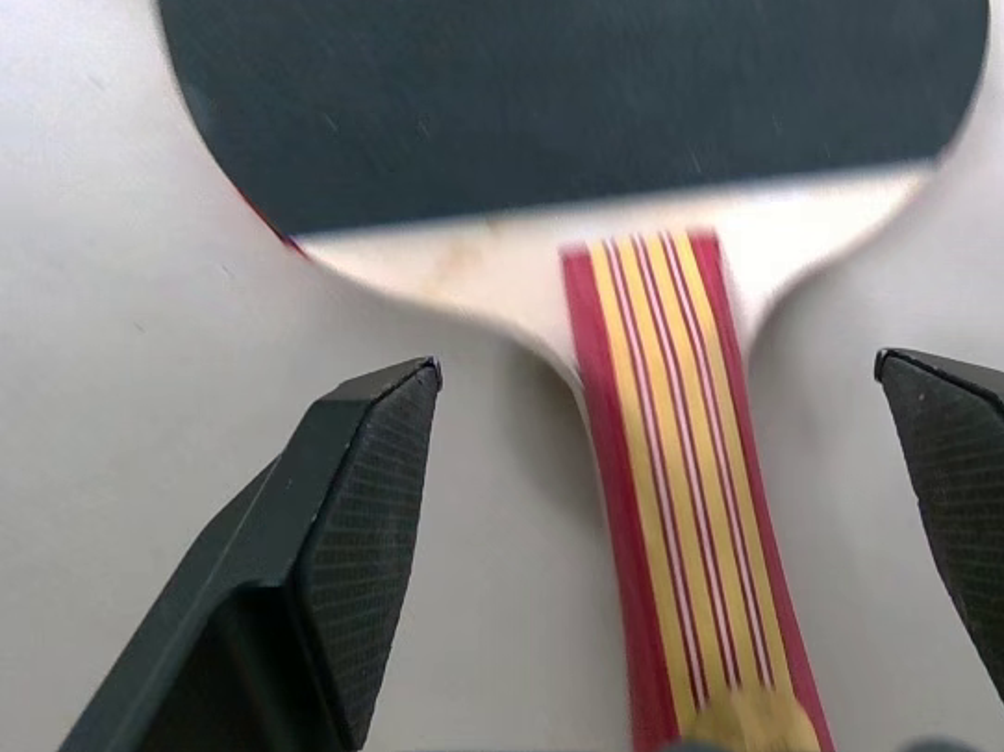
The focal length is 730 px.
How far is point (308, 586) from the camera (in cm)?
6.1
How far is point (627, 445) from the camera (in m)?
0.113
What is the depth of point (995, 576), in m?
0.076
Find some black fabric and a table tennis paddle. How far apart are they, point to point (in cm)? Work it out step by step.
Black fabric: pixel (401, 47), depth ≈ 12.4 cm
Table tennis paddle: pixel (569, 112), depth ≈ 12.8 cm
Difference in the image plane ≈ 3.1 cm
Depth difference = 12.8 - 12.4 = 0.4 cm
Distance = sqrt(difference in the image plane^2 + depth difference^2) = sqrt(3.1^2 + 0.4^2) = 3.1 cm
